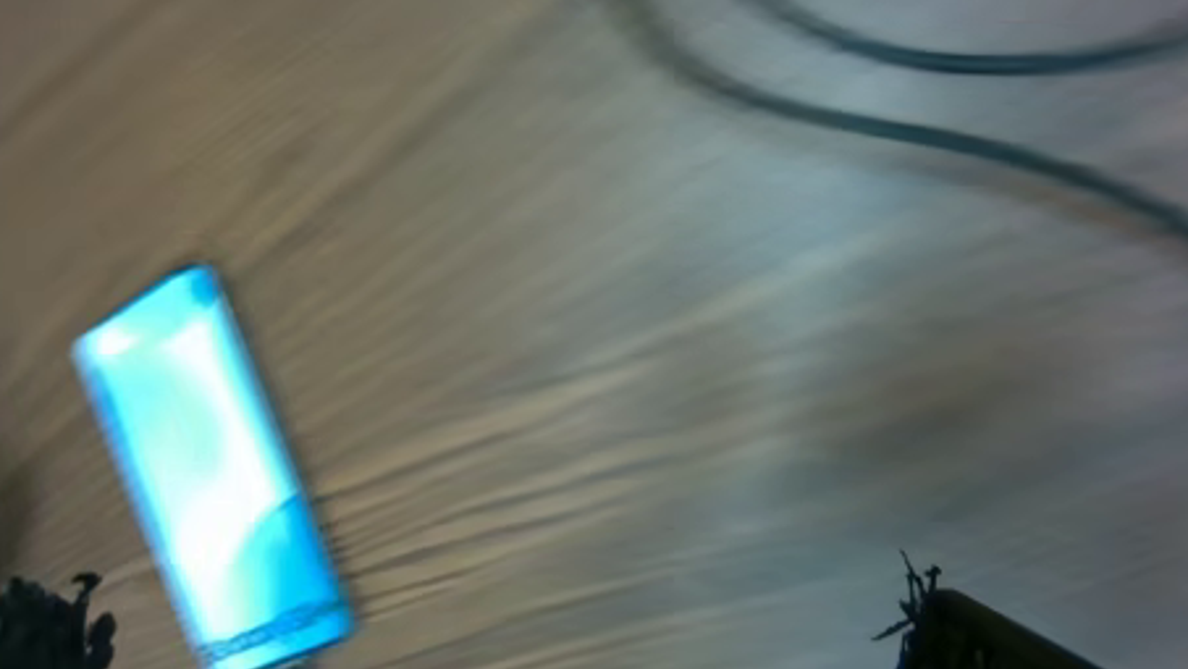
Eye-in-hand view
**Estimate the physical length of the phone from the picture.
A. 0.237 meters
B. 0.360 meters
C. 0.547 meters
D. 0.156 meters**
D

